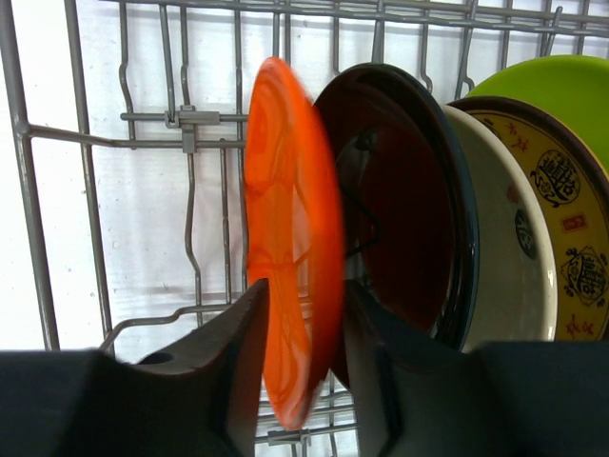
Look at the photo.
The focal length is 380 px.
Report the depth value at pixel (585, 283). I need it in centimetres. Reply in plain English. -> Depth: 14.2 centimetres.
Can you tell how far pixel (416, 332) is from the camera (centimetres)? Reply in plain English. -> Depth: 9.1 centimetres.
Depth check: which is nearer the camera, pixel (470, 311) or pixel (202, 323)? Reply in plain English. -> Pixel (470, 311) sits closer.
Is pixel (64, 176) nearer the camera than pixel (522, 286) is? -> no
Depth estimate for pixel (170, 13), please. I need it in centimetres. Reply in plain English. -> I'd say 20.5 centimetres.
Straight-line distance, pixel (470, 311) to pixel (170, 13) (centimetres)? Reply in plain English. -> About 21.2 centimetres.
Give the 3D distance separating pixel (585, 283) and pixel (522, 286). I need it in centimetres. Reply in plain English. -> About 3.8 centimetres.
